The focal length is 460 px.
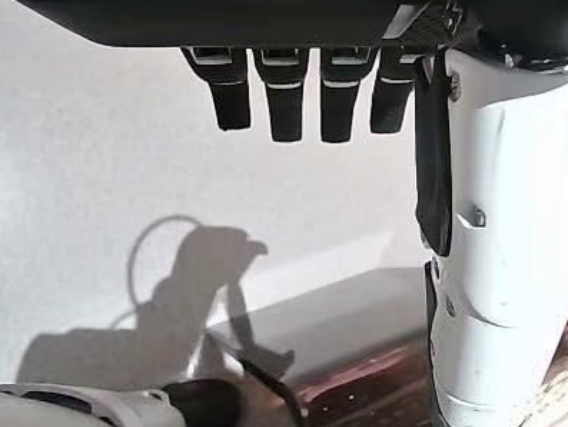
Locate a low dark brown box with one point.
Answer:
(375, 371)

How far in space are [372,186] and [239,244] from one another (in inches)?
8.83

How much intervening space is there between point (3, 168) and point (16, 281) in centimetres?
13.8

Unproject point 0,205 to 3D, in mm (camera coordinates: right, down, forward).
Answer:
(-338, -12, 581)

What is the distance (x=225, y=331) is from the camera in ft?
2.015

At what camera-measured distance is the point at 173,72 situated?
0.662 m

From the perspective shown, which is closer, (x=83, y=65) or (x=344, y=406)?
(x=344, y=406)

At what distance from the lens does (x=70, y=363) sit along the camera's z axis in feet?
1.862

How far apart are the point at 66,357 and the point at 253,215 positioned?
0.275 metres

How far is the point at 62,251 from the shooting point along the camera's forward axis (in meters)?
0.588

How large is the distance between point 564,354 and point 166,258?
45.5 cm

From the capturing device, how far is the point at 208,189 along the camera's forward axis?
647 mm

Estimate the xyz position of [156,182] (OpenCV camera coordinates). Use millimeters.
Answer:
(-170, -43, 630)

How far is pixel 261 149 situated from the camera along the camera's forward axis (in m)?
0.676

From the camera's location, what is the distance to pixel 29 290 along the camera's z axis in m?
0.572

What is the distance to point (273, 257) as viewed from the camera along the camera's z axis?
0.652m

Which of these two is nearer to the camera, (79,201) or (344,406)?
(344,406)
